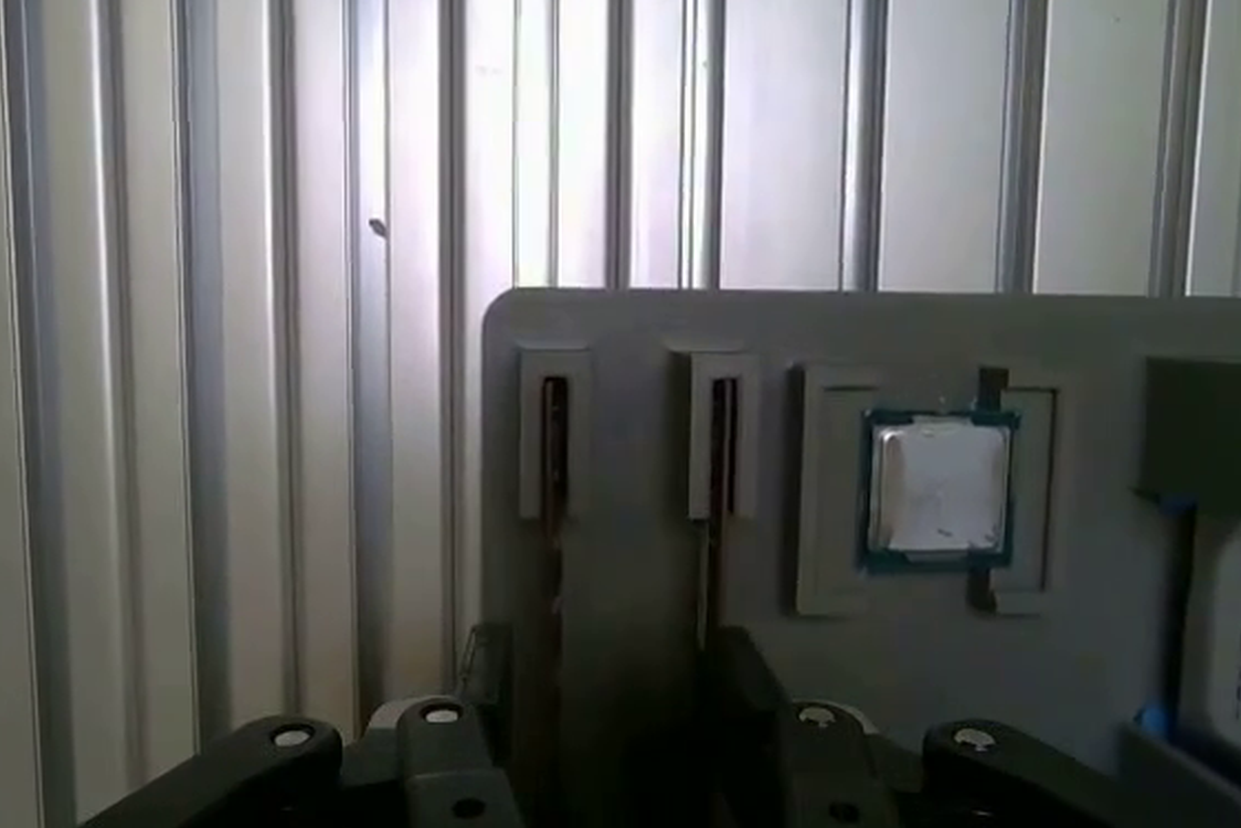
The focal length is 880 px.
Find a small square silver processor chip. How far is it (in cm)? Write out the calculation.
Pixel: (939, 469)
Endpoints: (936, 557), (942, 416)
Apparent size = sqrt((942 - 936)**2 + (557 - 416)**2) = 141 px
Physical size ~ 3.3 cm
Depth = focal length * physical size / apparent size = 880 * 3.3 / 141 = 20.6 cm
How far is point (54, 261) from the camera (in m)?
0.20
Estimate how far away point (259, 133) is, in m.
0.20
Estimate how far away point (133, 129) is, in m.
0.20
